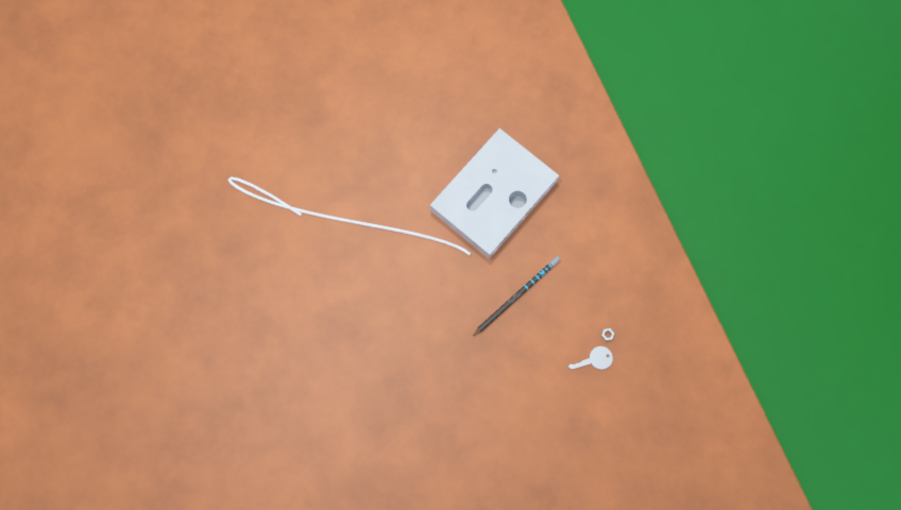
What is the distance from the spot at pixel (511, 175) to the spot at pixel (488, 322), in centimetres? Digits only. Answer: 18
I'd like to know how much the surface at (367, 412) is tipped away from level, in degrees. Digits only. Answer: 0
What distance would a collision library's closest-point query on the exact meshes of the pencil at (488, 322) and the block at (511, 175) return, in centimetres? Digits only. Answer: 5
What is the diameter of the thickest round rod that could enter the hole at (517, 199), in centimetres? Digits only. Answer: 2
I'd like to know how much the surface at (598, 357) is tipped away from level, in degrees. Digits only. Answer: 0
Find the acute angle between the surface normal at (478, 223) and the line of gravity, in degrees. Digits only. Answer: 0
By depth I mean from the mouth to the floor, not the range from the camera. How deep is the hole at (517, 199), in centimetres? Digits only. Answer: 2
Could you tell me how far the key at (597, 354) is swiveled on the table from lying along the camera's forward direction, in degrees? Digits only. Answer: 58
